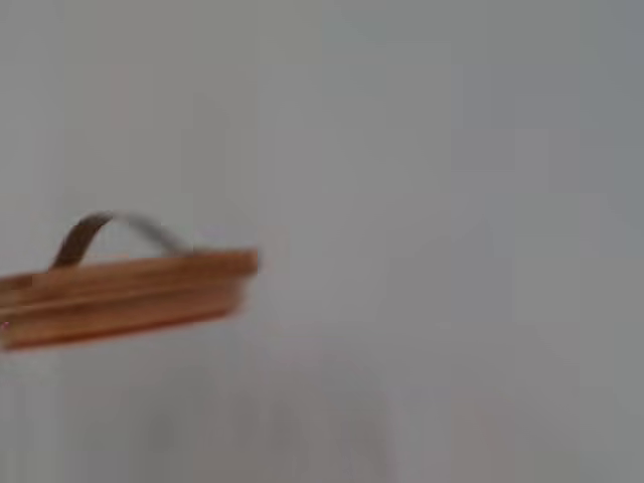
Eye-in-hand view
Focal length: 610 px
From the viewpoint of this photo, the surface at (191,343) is 319mm away.
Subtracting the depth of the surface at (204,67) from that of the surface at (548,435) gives -51mm.
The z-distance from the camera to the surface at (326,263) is 313mm.
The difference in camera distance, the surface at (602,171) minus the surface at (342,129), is -42mm.
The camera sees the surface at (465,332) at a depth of 294mm.
